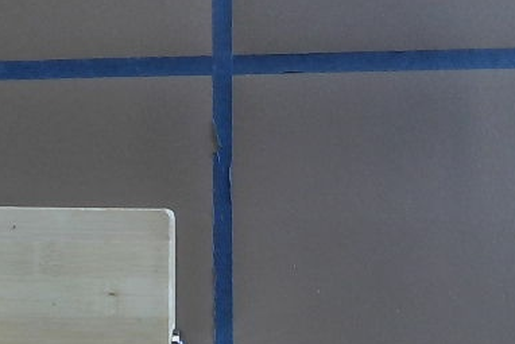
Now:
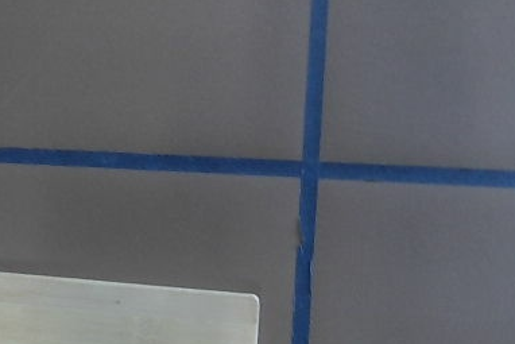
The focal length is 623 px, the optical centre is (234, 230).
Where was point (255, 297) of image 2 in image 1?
[167, 211]
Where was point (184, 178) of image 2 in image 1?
[81, 84]
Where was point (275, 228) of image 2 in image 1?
[187, 134]
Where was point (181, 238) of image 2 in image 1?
[83, 152]
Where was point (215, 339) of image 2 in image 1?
[125, 260]
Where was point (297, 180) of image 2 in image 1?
[208, 78]
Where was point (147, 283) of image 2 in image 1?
[49, 205]
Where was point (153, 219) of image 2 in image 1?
[49, 133]
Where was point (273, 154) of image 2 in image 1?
[178, 50]
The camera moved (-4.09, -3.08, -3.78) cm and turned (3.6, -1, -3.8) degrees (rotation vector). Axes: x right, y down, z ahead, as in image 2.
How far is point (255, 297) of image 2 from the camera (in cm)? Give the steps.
Match in image 1: (167, 211)
Lens distortion: small
Corrected for the turn = (167, 211) rotated by (-3.6, 1, 3.8) degrees = (178, 246)
Parallax in x = 178 - 255 = -77 px
Pixels from centre = 178 - 234 = -56 px
Depth = (focal length × move right - pixels from centre × move ahead) / parallax = (623 × (-4.09) - (-56) × (-3.78)) / (-77) = (-2548.07 - 211.68) / (-77) = -2759.75 / (-77) = 35.8 cm
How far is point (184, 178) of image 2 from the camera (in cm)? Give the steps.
Match in image 1: (81, 84)
Lens distortion: small
Corrected for the turn = (81, 84) rotated by (-3.6, 1, 3.8) degrees = (103, 116)
Parallax in x = 103 - 184 = -81 px
Pixels from centre = 103 - 234 = -131 px
Depth = (focal length × move right - pixels from centre × move ahead) / parallax = (623 × (-4.09) - (-131) × (-3.78)) / (-81) = (-2548.07 - 495.18) / (-81) = -3043.25 / (-81) = 37.6 cm
